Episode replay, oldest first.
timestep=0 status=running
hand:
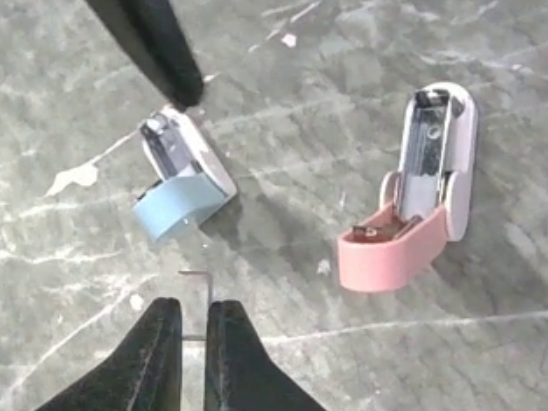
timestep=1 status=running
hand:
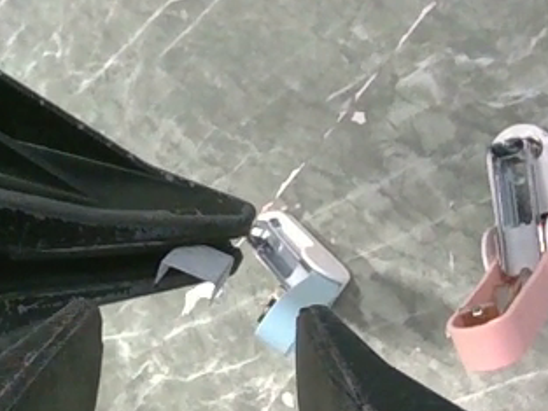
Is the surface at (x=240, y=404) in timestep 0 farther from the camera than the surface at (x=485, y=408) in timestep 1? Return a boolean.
False

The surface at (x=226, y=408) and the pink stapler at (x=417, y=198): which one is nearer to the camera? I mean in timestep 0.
surface at (x=226, y=408)

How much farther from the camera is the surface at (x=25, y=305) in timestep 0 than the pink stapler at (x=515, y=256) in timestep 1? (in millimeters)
96

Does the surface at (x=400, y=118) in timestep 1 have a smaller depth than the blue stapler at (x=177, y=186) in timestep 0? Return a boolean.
False

